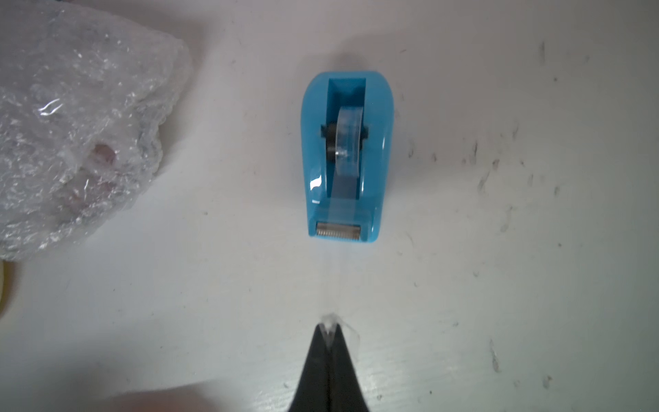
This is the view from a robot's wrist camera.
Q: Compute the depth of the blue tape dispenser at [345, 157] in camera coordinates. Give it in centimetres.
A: 13.3
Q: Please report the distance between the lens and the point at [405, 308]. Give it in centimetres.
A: 16.7
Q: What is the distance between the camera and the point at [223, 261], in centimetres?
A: 19.0
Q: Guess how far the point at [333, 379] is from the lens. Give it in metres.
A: 0.067
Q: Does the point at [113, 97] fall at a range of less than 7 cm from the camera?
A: No
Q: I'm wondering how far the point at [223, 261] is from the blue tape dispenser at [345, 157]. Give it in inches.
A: 5.2
